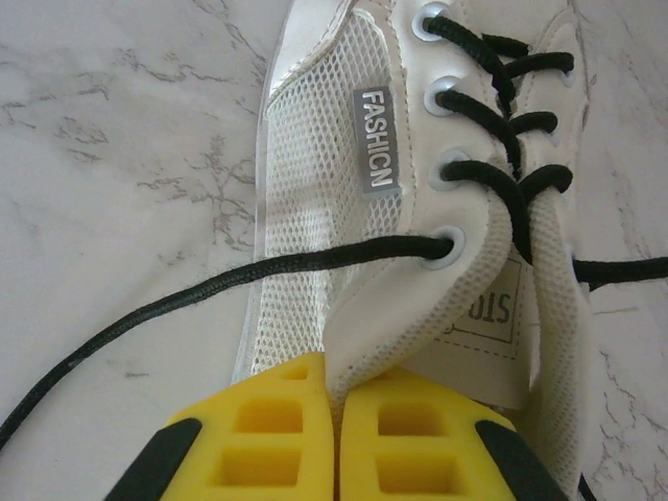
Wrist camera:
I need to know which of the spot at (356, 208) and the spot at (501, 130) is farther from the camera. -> the spot at (356, 208)
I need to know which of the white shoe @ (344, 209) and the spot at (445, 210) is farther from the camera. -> the white shoe @ (344, 209)
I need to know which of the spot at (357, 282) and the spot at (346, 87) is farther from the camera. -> the spot at (346, 87)
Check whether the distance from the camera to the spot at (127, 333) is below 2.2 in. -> no
